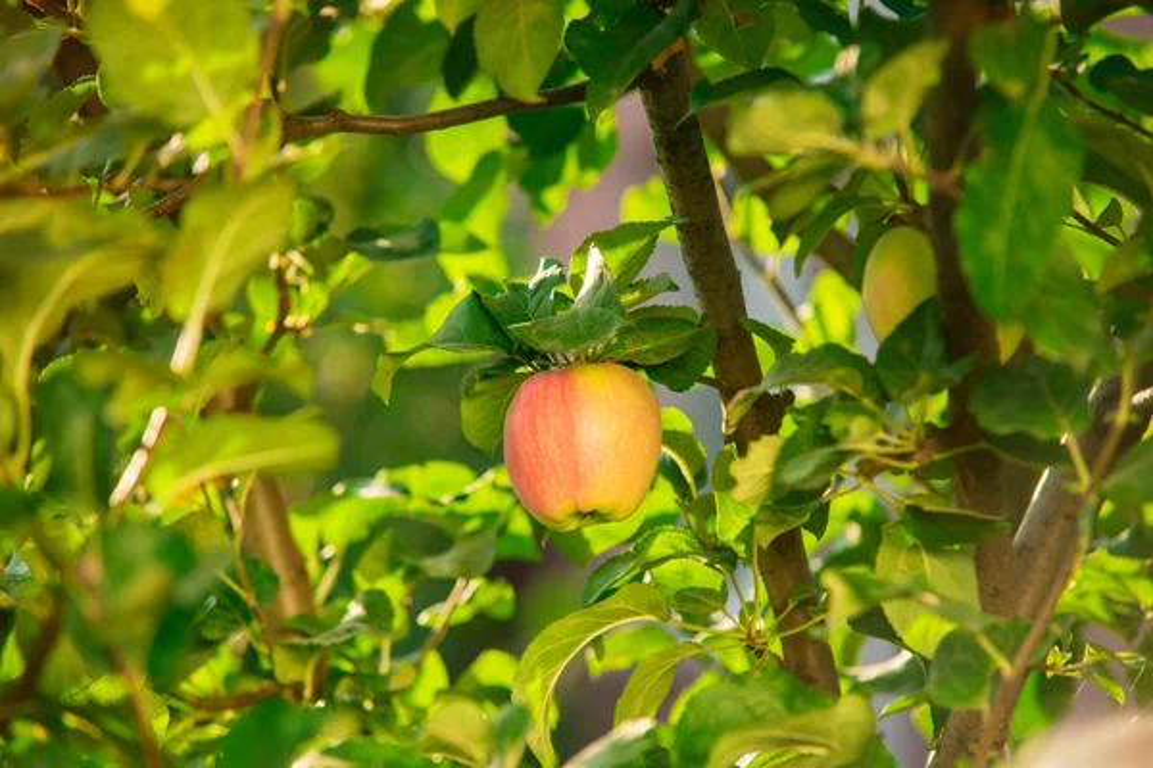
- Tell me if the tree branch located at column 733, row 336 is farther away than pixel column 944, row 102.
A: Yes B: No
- A
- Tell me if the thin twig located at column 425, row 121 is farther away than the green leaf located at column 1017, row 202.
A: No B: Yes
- B
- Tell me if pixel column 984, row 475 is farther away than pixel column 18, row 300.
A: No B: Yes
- B
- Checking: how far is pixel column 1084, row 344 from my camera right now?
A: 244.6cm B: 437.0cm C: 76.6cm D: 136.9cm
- C
